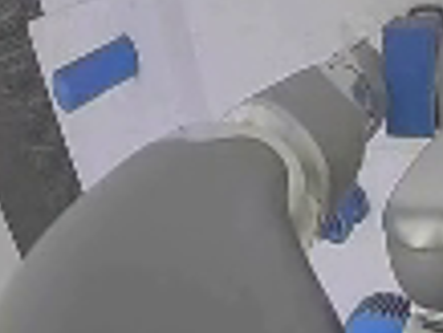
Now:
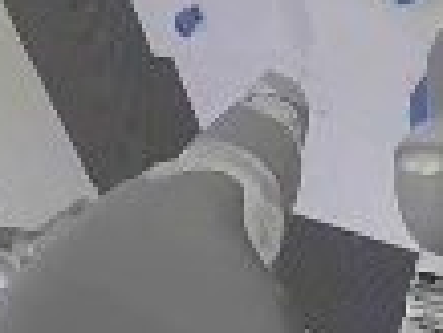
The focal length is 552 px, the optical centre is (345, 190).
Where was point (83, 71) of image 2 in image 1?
[26, 195]
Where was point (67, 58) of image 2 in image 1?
[12, 178]
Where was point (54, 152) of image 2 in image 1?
[8, 242]
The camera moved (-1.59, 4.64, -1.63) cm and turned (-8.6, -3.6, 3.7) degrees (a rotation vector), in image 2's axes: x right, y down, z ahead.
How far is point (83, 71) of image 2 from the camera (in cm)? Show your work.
Same point in image 1: (26, 195)
Lens distortion: too large to triangulate
Depth by eye ~ 53.5 cm
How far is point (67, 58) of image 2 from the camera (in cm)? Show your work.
Same point in image 1: (12, 178)
Lens distortion: too large to triangulate
Depth by eye ~ 55.0 cm
